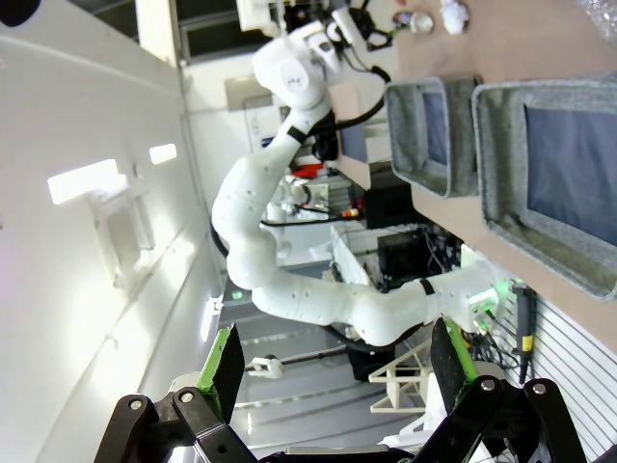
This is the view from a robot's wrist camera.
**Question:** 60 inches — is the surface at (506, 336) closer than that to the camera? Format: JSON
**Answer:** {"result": true}

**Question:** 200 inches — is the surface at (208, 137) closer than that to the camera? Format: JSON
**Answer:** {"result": false}

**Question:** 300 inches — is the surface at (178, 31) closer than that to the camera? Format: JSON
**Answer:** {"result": true}

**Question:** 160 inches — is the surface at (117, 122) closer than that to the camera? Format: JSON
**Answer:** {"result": true}

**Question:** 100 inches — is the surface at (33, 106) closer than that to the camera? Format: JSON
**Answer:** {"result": true}

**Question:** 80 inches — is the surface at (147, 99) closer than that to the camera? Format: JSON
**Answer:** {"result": false}

